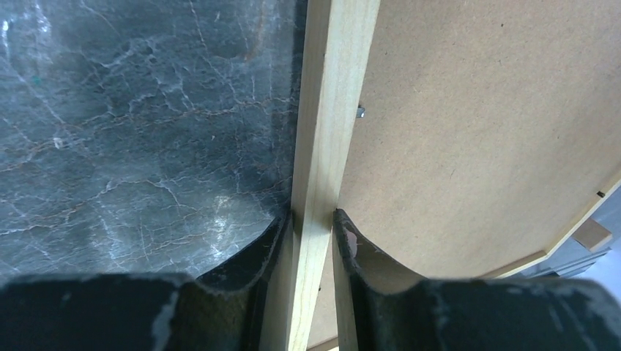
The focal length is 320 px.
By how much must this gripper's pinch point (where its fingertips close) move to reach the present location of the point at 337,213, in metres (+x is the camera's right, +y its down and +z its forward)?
(0.011, -0.003, -0.016)

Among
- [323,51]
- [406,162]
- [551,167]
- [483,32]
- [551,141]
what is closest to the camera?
[323,51]

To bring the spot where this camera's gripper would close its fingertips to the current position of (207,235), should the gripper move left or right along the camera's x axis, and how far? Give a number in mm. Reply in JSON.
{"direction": "left", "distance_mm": 45}

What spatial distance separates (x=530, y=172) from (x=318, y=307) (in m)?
0.17

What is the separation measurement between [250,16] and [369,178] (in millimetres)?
87

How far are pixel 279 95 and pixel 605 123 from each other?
240mm

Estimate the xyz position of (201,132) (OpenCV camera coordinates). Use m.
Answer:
(-0.039, -0.015, 0.106)

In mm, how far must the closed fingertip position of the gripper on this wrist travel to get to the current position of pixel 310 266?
28

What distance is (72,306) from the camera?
32mm

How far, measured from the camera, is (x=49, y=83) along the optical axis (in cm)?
8.0

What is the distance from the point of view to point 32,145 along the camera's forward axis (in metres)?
0.09

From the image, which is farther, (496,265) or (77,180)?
(496,265)

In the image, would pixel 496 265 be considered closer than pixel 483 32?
No

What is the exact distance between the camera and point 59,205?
0.10 m

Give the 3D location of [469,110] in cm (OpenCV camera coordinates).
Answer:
(7.2, -3.1, 14.8)

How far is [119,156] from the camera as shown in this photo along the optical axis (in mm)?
100

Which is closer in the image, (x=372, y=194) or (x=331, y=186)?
(x=331, y=186)

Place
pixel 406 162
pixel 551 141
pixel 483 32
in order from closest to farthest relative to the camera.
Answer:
pixel 483 32
pixel 406 162
pixel 551 141

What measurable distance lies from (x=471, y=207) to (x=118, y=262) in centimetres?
20.6

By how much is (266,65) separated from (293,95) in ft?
0.05

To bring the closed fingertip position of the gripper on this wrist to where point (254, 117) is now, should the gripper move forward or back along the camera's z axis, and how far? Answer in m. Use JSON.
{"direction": "back", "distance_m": 0.038}

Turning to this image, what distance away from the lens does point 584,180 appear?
27.4 cm

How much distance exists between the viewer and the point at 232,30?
0.296ft

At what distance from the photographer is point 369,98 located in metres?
0.12

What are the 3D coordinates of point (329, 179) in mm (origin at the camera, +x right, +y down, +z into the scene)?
(5, 1, 126)

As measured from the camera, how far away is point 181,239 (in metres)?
0.13

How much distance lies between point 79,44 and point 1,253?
0.260 feet
